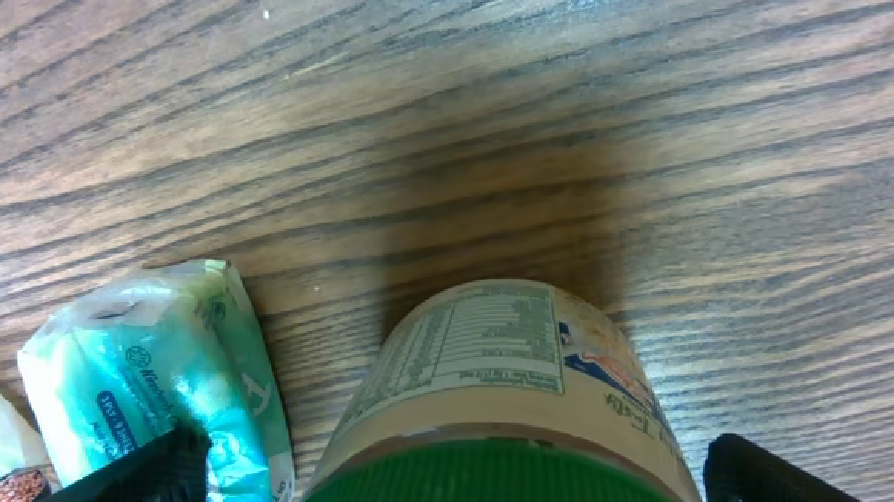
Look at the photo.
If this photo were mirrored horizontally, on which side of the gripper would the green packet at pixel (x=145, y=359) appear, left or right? Right.
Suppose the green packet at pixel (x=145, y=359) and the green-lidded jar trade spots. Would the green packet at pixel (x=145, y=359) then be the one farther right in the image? Yes.
